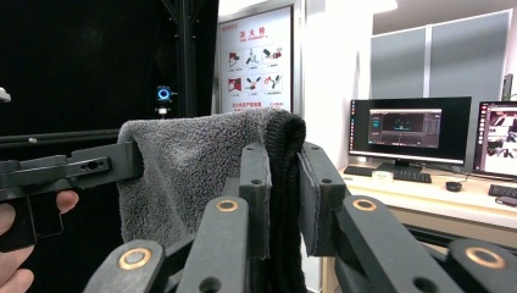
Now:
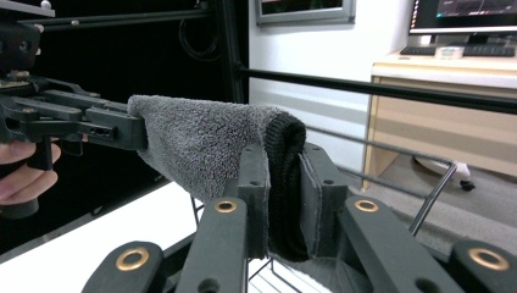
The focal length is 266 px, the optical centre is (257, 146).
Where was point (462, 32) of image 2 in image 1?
[389, 157]
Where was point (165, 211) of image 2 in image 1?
out of view
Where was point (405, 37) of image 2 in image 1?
[346, 156]
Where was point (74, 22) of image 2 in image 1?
[32, 139]
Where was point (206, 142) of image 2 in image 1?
moved
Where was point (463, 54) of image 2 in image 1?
[394, 178]
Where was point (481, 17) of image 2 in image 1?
[401, 148]
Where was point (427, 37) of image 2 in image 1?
[363, 158]
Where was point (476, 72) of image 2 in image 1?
[406, 198]
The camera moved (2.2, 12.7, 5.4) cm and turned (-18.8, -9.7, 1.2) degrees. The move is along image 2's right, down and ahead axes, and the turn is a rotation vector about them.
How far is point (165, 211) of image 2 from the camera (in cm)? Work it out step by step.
In image 1: out of view, so can't triangulate
Depth by eye ≈ 57.6 cm
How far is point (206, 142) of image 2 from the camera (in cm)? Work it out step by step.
In image 1: it moved, so can't triangulate
Depth by eye ≈ 13.2 cm
